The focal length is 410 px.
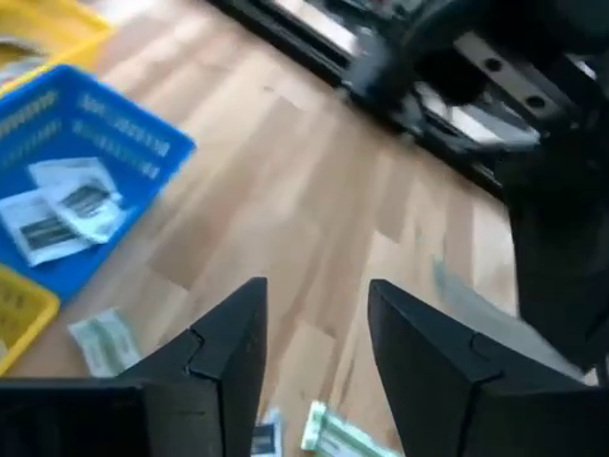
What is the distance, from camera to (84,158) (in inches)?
12.38

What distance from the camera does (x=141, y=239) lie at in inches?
12.07

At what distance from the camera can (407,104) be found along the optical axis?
0.570 m

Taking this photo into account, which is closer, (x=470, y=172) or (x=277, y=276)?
(x=277, y=276)

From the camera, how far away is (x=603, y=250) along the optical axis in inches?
5.22

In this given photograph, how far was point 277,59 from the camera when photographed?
53.9cm

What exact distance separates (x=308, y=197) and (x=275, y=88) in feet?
0.543

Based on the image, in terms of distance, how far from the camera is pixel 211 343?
69mm

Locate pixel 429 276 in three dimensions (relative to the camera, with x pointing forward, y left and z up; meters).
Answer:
(0.445, -0.133, -0.051)

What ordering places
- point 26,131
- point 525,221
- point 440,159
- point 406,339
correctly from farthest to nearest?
1. point 440,159
2. point 26,131
3. point 525,221
4. point 406,339

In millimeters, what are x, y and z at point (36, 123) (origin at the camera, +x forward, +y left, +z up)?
(286, 194, 76)

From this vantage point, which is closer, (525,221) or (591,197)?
(591,197)

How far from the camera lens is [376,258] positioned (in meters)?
0.419

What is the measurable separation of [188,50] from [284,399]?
1.263 ft

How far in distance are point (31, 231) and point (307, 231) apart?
0.745 feet

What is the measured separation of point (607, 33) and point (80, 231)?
289mm

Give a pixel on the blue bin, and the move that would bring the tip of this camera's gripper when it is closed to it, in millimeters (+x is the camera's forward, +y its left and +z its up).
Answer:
[52, 151], offset (194, 197, 79)

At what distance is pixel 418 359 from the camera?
7.7 centimetres
